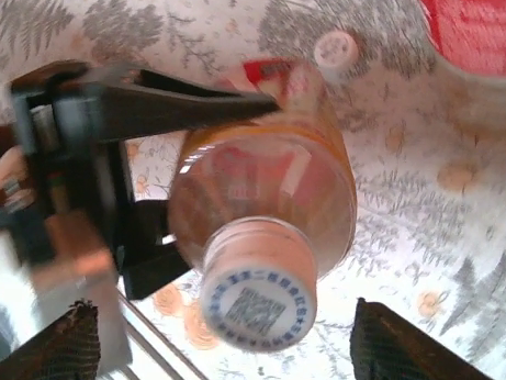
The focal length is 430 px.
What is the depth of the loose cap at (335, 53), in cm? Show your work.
Actual size ≈ 3.2 cm
Edges: (320, 36), (349, 69)
Size in the image = √((349 - 320)² + (69 - 36)²) = 44 px
Depth = focal length · actual size / size in the image = 430 · 3.2 / 44 = 31.3 cm
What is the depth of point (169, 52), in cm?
40.3
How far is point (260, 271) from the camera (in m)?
0.100
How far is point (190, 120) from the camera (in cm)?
16.3
